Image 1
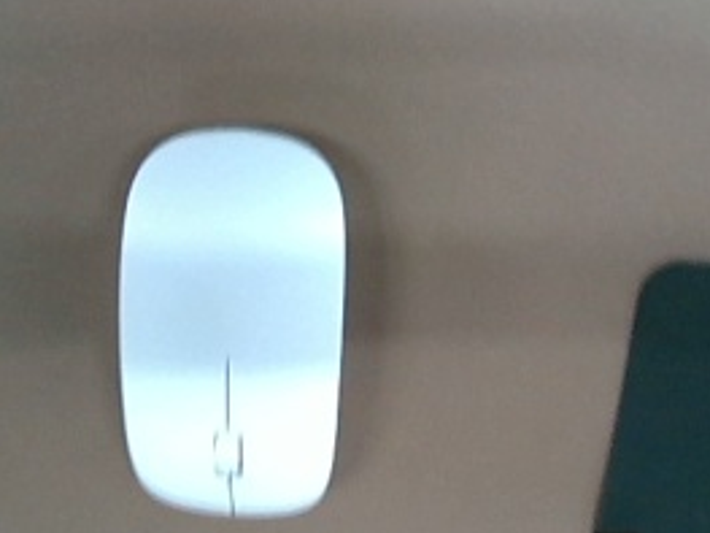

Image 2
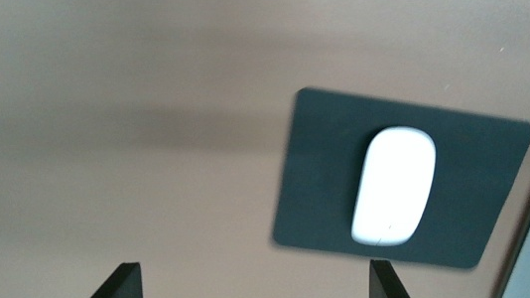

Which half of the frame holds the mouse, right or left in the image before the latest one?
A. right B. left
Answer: B. left
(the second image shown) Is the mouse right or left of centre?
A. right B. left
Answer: A. right
